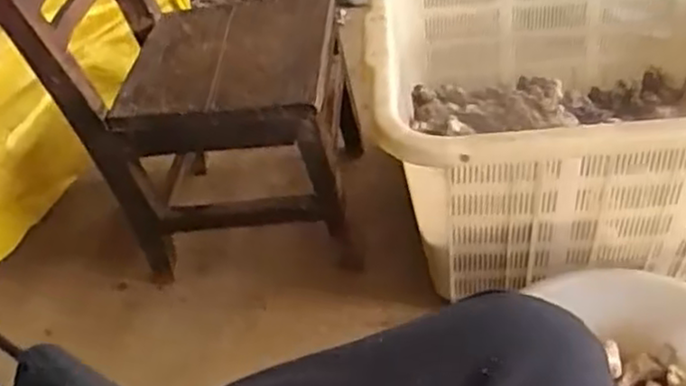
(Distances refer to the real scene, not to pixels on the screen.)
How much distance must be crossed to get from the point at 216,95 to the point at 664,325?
0.545 meters

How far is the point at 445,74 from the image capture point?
41.13 inches

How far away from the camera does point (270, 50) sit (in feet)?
2.856

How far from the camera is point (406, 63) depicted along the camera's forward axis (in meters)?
1.035

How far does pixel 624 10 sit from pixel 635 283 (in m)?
0.441

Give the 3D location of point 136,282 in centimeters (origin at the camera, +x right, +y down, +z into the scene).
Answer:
(-27.0, 11.7, 98.6)

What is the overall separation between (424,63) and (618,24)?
0.292 metres

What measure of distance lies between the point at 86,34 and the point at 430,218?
0.641 meters

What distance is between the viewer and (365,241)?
43.59 inches

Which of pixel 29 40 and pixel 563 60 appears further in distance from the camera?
pixel 563 60

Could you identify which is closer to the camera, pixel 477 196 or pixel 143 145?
pixel 477 196

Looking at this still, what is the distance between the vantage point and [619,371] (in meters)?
0.757

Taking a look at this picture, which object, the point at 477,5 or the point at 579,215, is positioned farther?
the point at 477,5

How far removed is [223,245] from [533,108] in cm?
45.8

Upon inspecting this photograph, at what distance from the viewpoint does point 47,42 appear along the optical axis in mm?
751

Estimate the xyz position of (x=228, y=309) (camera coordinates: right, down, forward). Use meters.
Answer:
(-0.142, 0.147, 0.933)

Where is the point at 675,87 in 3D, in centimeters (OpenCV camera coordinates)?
(48.8, -15.5, 101.0)

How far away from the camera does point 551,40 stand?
102.9 centimetres

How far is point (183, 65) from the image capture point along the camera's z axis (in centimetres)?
85.7

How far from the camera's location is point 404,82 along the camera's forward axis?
1053mm

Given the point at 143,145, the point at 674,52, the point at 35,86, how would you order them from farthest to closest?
the point at 674,52 > the point at 35,86 > the point at 143,145

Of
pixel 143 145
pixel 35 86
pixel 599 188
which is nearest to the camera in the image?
pixel 599 188

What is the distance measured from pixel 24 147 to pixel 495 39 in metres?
0.652
